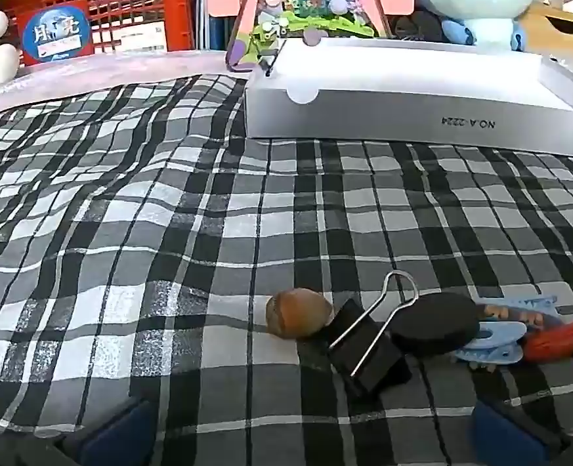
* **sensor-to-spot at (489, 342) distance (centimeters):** 15.8
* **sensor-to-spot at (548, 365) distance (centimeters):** 15.6
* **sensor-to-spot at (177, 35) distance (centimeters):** 57.7
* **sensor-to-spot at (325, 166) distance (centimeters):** 29.3
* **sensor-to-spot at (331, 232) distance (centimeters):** 23.6
